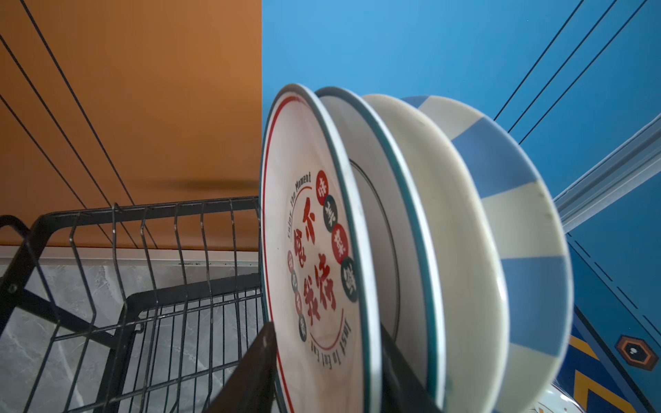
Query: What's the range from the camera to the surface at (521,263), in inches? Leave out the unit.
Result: 4
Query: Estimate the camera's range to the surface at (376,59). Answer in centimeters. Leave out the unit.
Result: 26
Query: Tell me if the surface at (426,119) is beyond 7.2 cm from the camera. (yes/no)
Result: yes
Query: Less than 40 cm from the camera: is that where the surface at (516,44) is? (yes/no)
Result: yes
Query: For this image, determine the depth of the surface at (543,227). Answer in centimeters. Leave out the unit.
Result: 9
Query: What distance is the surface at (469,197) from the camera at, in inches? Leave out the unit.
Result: 3
